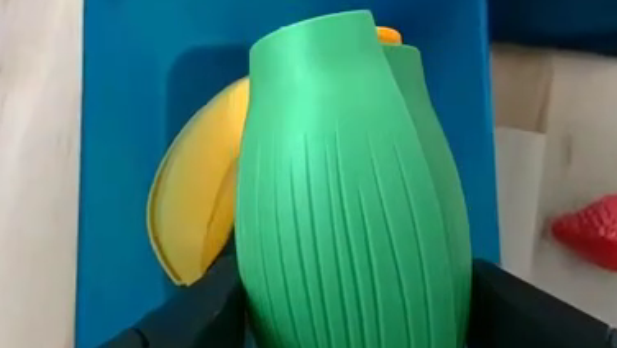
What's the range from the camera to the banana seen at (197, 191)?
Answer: ~7.6 inches
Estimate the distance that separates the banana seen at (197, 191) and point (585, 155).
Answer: ~6.6 inches
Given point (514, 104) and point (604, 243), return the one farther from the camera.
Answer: point (514, 104)
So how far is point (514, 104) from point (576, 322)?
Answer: ~6.9 inches
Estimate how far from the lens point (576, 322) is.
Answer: ~3.0 inches
